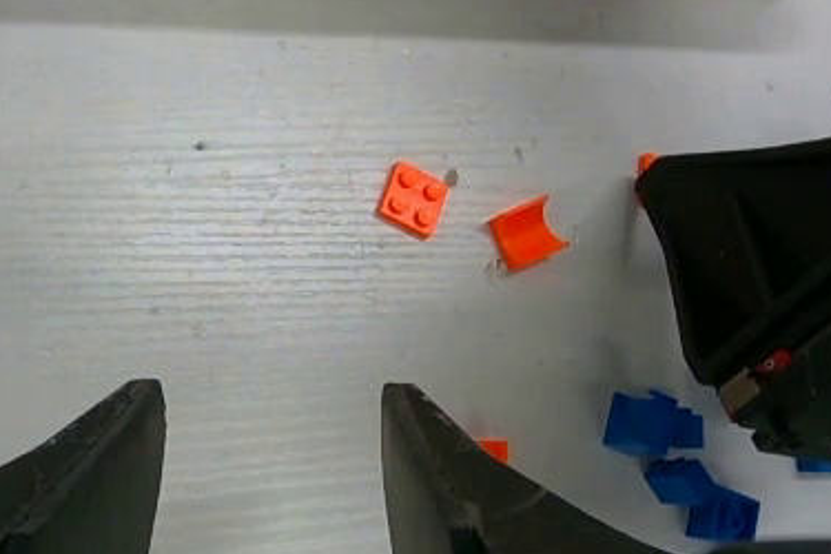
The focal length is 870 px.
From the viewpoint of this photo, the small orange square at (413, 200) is 23cm away.
